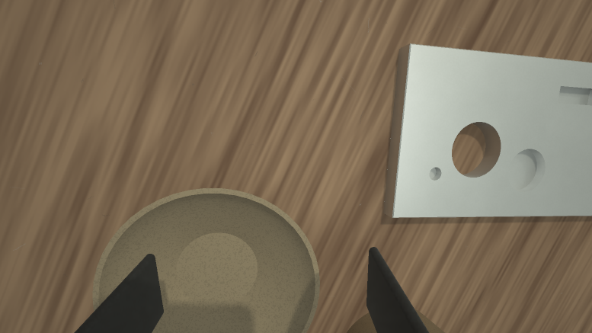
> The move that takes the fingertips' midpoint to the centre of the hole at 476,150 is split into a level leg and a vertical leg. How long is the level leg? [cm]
13.2
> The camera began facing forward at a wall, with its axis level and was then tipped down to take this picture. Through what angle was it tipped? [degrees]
77
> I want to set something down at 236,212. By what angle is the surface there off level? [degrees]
41
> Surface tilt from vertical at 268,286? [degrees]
53
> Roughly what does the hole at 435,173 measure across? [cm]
0.8
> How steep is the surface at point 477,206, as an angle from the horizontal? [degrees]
0
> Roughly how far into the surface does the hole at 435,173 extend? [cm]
0.5
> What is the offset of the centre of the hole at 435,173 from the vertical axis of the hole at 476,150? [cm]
2.8
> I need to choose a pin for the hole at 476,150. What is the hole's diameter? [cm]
3.2
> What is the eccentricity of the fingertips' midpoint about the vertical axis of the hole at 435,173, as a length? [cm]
10.4
